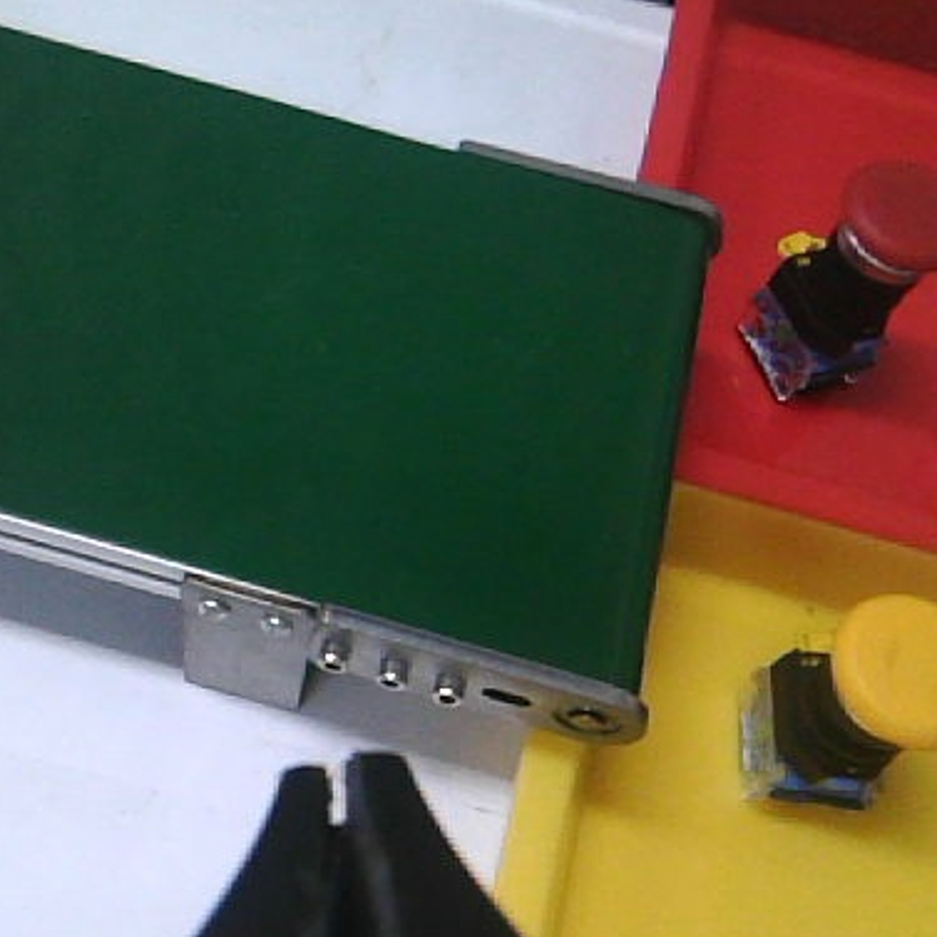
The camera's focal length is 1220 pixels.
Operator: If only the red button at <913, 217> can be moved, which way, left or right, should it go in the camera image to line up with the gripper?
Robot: left
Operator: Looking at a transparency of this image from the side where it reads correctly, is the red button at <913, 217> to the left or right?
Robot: right
